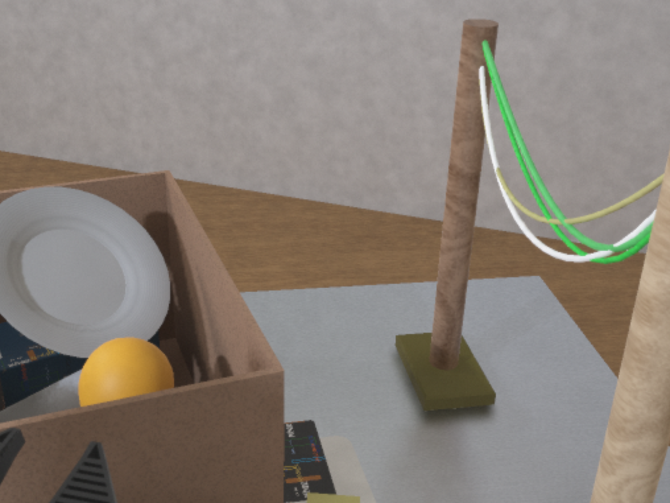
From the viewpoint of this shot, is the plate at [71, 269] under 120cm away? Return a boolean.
true
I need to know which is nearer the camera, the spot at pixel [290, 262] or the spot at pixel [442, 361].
The spot at pixel [442, 361], it seems.
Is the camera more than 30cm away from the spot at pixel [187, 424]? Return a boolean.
true
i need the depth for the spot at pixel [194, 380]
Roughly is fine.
The spot at pixel [194, 380] sits about 72cm away.
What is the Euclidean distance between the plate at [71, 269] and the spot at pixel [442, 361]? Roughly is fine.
Best guess: 32cm.
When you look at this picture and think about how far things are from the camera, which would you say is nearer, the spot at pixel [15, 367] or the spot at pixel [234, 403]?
That's the spot at pixel [234, 403].
